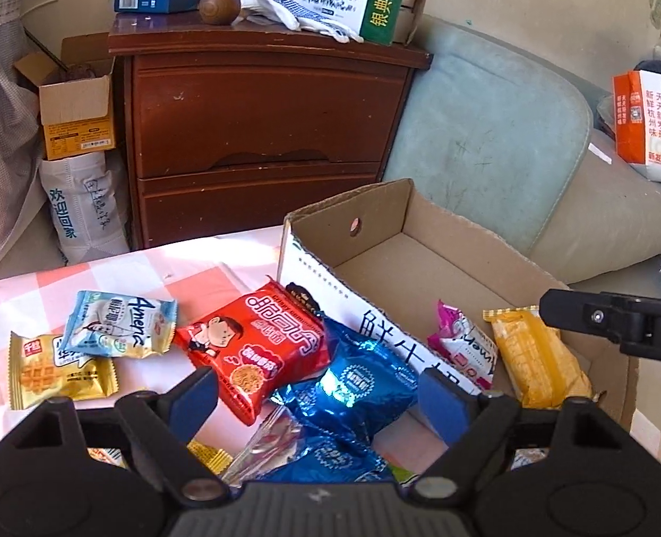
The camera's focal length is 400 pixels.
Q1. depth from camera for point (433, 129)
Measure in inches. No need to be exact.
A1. It's roughly 24 in from the lens.

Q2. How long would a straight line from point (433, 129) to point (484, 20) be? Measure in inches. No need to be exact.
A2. It comes to 28 in.

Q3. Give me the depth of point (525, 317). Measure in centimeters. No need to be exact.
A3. About 33 cm.

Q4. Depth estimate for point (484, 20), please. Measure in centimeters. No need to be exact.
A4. The depth is 98 cm.

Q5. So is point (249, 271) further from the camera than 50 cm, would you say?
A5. Nope.

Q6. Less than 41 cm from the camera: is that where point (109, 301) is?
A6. Yep.

